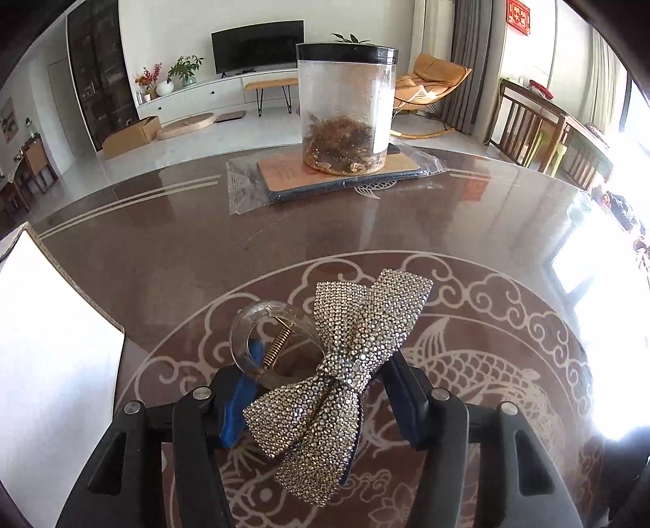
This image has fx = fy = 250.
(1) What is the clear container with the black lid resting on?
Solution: a flat item in clear plastic wrapping
(2) Distance from camera to the bagged notebook at (324, 178) minus distance to the surface at (312, 463): what is it?
Solution: 14.4 cm
(3) how far away is the rhinestone bow hair clip at (345, 362) from the camera in this shot
Solution: 8.2 cm
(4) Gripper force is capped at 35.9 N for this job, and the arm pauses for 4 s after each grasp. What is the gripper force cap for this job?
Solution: 35.9 N
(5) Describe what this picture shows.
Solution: Two black gripper jaws hold a sparkly bow hair clip above a glossy brown patterned table, with a black-lidded clear jar on the table and a bright living room behind it.
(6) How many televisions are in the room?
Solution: one
